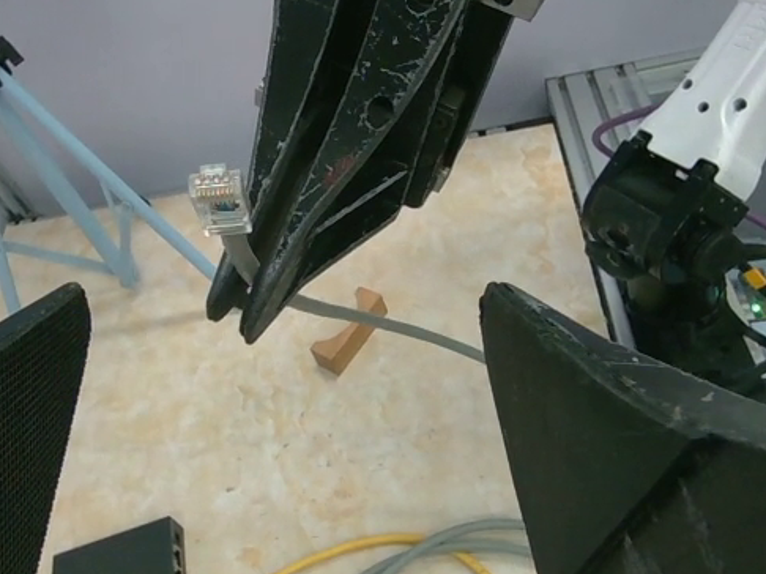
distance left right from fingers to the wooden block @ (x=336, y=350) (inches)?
Right 1.7 in
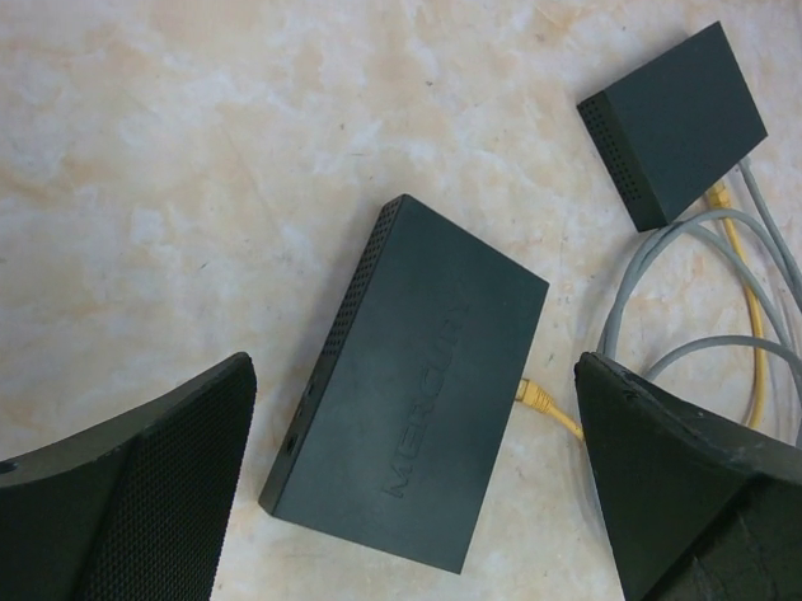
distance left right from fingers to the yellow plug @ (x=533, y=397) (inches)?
Right 2.5 in
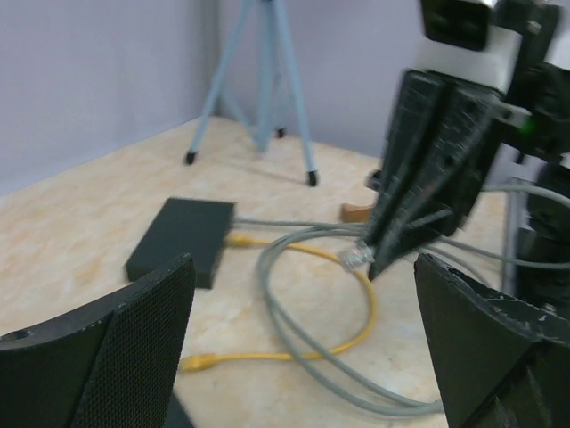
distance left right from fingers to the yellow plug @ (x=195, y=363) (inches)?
Left 4.0 in
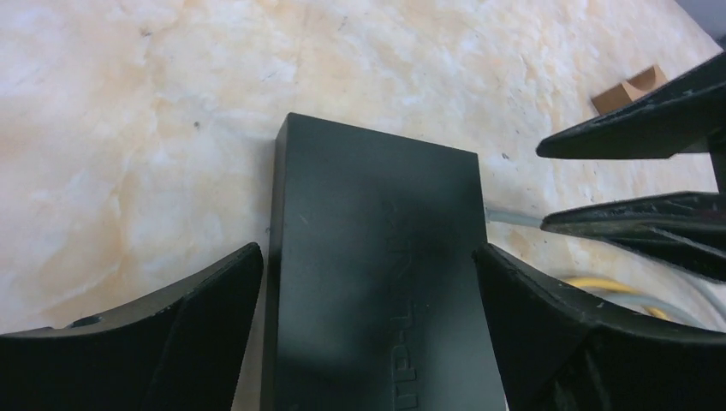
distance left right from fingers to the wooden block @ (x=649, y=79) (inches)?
Right 9.5 in
